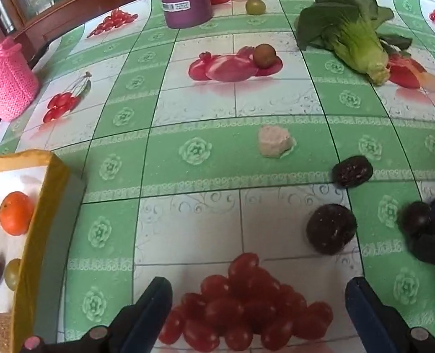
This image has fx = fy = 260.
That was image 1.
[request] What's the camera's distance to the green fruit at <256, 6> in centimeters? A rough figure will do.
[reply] 28
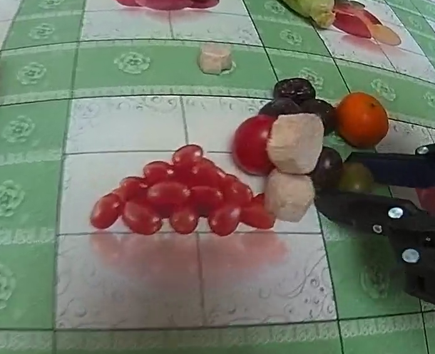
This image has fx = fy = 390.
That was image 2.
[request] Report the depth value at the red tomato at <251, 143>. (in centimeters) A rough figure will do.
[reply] 19
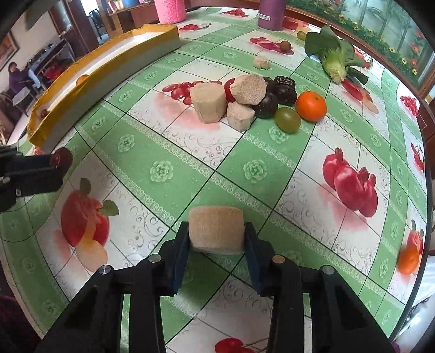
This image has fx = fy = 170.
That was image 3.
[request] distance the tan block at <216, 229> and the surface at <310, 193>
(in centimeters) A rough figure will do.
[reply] 9
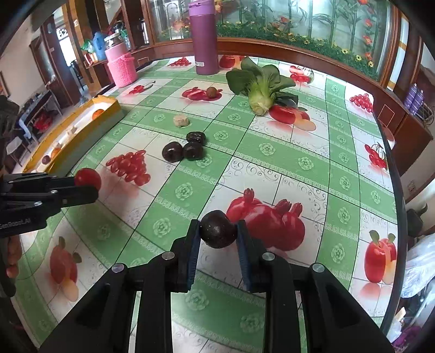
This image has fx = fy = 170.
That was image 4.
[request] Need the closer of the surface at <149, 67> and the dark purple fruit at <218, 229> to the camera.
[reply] dark purple fruit at <218, 229>
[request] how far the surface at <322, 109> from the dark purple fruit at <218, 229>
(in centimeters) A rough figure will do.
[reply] 33
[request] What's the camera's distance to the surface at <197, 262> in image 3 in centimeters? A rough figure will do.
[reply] 12
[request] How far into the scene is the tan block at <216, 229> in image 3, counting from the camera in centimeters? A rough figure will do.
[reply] 10
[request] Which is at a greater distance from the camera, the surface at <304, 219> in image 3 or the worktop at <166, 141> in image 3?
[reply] worktop at <166, 141> in image 3
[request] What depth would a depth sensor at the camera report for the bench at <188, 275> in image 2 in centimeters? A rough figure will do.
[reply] 17
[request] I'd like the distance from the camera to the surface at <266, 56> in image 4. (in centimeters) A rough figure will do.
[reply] 84
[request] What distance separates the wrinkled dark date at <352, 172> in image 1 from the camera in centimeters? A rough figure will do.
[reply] 14
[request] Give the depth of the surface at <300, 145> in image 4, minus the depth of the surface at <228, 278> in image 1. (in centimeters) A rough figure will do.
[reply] 9
